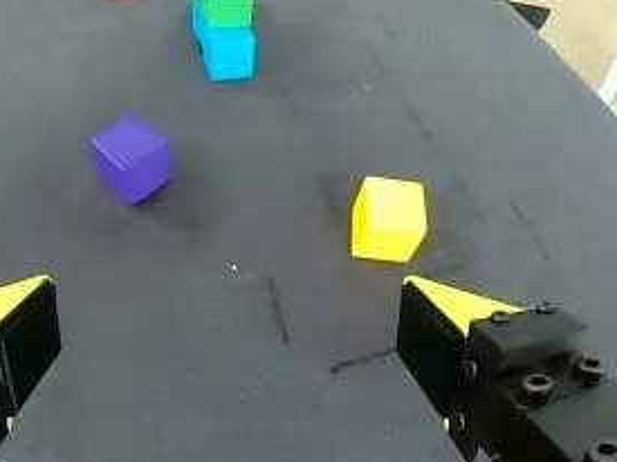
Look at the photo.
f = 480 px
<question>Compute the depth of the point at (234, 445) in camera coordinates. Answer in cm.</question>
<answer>17.7 cm</answer>
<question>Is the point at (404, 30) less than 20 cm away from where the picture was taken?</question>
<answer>no</answer>
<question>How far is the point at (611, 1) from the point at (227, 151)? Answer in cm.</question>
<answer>322.4 cm</answer>
